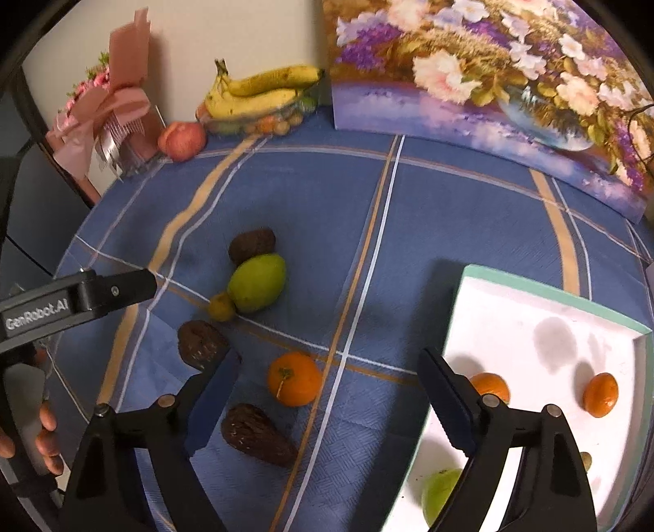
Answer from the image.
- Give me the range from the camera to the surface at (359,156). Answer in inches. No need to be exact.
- 11 inches.
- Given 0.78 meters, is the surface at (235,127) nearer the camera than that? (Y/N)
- Y.
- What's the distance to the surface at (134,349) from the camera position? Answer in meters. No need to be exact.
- 0.19 meters.
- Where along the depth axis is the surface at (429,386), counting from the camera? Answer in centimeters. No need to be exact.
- 9 centimeters.
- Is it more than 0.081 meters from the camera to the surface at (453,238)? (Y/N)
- Y.
